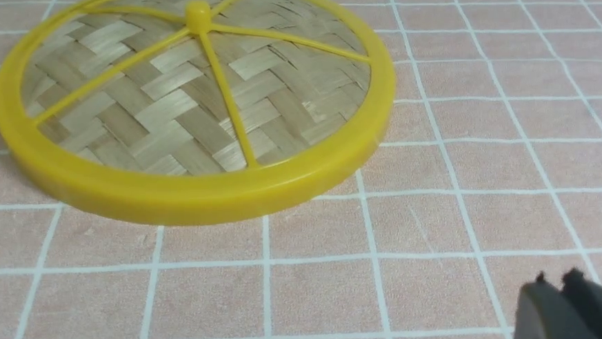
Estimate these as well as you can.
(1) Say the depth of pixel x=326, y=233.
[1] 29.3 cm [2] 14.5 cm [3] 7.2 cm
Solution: [1]
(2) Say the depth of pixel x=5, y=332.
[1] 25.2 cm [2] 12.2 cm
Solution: [1]
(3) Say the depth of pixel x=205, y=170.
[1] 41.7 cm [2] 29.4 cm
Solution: [2]
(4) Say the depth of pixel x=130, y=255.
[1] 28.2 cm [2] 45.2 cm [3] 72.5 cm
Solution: [1]
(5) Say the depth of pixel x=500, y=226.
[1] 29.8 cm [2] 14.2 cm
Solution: [1]
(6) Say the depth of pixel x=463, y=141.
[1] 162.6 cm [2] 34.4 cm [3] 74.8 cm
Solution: [2]
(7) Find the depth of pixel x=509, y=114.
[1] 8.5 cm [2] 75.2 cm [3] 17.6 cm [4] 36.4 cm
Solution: [4]
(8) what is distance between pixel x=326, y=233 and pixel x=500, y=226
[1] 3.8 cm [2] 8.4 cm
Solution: [2]
